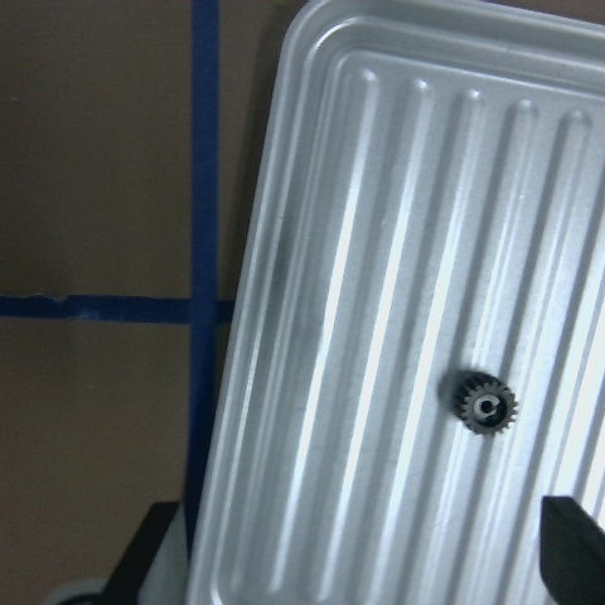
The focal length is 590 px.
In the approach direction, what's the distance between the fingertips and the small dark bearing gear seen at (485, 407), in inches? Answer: Around 2.4 in to go.
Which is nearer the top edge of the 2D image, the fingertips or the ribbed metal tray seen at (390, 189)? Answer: The ribbed metal tray seen at (390, 189) is closer to the top edge than the fingertips.
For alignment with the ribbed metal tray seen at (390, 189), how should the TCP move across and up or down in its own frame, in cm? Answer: It's 1.6 cm right and 9.3 cm up.
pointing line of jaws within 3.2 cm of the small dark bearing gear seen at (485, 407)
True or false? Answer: False.
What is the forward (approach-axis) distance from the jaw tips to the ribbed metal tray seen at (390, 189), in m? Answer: 0.068 m ahead.
